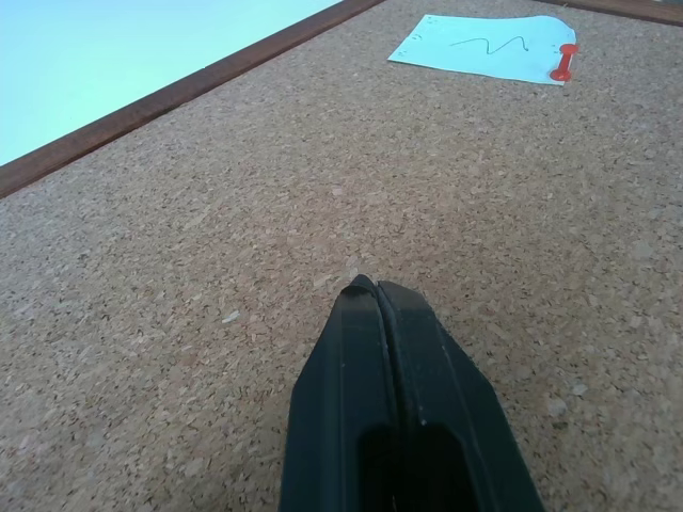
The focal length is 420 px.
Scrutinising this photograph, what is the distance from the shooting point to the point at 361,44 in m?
0.209

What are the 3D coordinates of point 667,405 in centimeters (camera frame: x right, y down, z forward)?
(6.7, 3.0, 8.6)

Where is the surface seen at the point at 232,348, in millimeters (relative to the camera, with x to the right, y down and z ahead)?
(-27, 22, 104)

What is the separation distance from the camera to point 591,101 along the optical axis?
0.518 ft

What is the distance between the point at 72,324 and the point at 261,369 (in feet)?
0.186

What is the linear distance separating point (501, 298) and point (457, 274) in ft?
0.041

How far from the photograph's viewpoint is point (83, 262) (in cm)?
12.8

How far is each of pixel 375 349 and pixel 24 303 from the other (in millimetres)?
108

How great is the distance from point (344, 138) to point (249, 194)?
4.3cm

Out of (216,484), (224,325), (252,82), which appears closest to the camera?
(216,484)

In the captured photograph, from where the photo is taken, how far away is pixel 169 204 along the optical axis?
0.467 ft

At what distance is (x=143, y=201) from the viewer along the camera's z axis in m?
0.145

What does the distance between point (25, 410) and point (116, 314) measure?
1.15 inches

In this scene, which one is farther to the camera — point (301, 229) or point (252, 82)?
point (252, 82)

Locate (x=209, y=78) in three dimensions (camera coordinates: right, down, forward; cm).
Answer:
(-6.3, -8.6, 19.7)

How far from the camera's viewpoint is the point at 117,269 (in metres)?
0.125

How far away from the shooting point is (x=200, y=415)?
0.307ft

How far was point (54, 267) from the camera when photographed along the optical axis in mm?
128

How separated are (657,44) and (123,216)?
0.230 m

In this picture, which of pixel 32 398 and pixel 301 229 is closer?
pixel 32 398

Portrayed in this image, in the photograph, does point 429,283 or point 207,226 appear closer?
point 429,283

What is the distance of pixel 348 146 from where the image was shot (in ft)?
0.504

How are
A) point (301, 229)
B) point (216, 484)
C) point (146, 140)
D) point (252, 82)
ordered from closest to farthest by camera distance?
point (216, 484) → point (301, 229) → point (146, 140) → point (252, 82)
